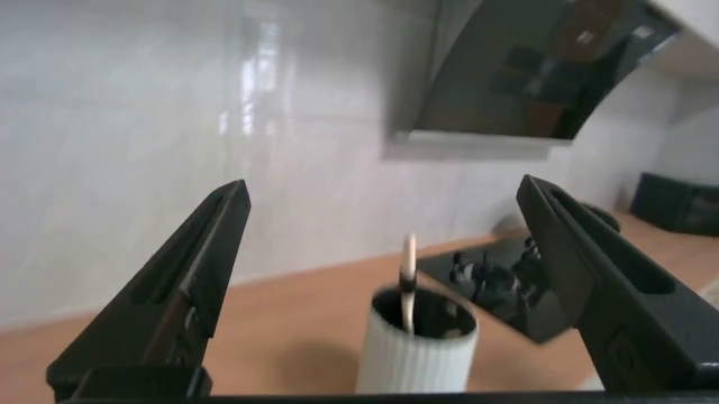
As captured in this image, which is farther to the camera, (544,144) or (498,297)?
(544,144)

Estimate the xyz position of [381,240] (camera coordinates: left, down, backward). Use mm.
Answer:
(-75, 114, -1176)

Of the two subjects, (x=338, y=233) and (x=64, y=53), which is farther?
(x=338, y=233)

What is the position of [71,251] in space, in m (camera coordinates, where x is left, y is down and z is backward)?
(0.549, 0.090, -0.697)

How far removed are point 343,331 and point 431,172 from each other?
638mm

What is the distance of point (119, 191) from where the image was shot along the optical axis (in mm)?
711

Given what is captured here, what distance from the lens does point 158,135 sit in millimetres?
721

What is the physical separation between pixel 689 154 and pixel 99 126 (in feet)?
7.828

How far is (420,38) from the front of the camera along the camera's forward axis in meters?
0.978

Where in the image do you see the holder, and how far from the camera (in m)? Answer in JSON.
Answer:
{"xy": [416, 359], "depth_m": 0.447}

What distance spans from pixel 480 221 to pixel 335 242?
23.38 inches

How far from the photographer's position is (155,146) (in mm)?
723

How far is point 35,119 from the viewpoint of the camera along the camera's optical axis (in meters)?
0.609

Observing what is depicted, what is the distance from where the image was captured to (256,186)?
86.5 centimetres

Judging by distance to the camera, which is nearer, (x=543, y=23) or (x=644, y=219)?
(x=543, y=23)

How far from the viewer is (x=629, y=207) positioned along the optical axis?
78.47 inches

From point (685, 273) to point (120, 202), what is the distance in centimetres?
159.7

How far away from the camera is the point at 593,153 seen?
163.2 centimetres
